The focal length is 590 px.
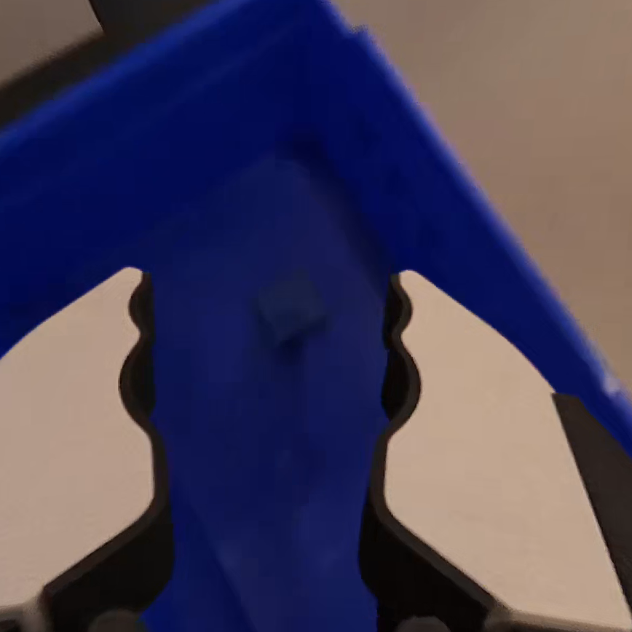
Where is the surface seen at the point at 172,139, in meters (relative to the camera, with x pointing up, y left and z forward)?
(0.073, 0.061, 0.236)

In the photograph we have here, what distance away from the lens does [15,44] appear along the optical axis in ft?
1.010

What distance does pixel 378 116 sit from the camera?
204mm

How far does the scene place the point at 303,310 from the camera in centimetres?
25.1

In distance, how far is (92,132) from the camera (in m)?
0.206

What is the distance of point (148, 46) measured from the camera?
191 millimetres

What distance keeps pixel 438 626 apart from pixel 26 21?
35.9cm

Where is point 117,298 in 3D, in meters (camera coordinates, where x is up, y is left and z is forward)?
(0.003, 0.039, 0.110)

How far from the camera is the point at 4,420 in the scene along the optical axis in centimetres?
8.1

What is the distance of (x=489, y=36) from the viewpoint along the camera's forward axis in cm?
29.1

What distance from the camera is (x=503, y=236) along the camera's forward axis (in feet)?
0.569

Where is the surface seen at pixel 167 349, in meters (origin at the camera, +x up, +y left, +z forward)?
(-0.016, 0.074, 0.279)

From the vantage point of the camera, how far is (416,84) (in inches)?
11.42
